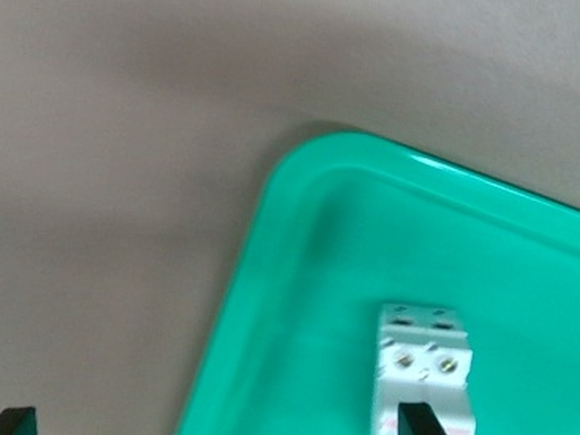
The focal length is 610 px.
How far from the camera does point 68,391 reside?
0.342 meters

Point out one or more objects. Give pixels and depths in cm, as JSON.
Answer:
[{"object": "green tray", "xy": [288, 287], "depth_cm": 30.3}]

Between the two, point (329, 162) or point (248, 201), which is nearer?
point (329, 162)

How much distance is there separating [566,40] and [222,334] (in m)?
0.198

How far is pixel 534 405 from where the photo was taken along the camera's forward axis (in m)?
0.307

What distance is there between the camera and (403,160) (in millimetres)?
251

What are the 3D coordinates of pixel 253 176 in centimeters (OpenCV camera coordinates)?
(-1.7, -2.0, 28.8)

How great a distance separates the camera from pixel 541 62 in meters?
0.256

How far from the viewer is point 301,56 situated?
267 mm

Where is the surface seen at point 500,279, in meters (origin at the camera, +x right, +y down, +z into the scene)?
(0.097, 0.028, 0.288)

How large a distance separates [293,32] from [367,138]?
5.9 centimetres

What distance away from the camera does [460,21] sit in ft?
0.836

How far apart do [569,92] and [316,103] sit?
10.6cm

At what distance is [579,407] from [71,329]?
0.261m

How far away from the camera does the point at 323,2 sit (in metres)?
0.259

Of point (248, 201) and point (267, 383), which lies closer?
point (248, 201)

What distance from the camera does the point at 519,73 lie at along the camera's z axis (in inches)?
10.20

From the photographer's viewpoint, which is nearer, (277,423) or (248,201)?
(248,201)
